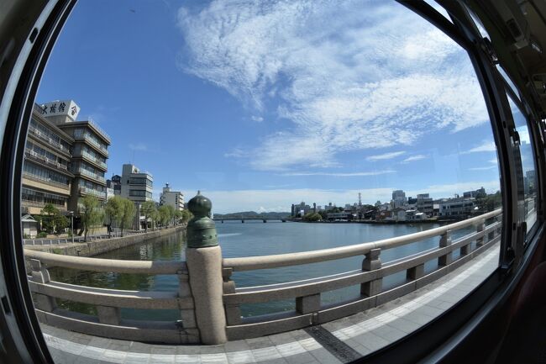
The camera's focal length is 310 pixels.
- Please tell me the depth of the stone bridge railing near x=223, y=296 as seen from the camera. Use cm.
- Around 492 centimetres
